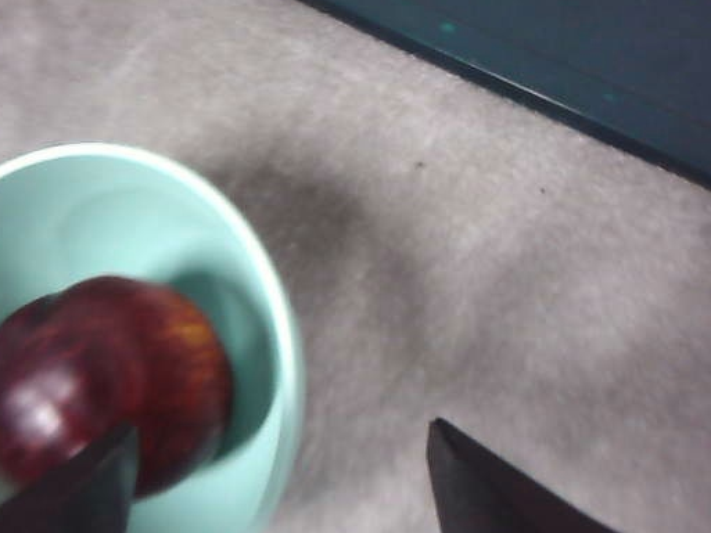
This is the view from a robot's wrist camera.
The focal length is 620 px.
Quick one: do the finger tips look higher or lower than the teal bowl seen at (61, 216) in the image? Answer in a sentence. In the image, the finger tips appear lower than the teal bowl seen at (61, 216).
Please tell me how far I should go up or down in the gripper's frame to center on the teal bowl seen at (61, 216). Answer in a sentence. It's 1 in up.
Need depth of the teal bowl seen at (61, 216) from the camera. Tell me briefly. Roughly 7 in from the viewpoint.
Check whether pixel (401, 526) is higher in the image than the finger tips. No.
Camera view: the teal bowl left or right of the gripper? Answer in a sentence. It's left for the teal bowl.
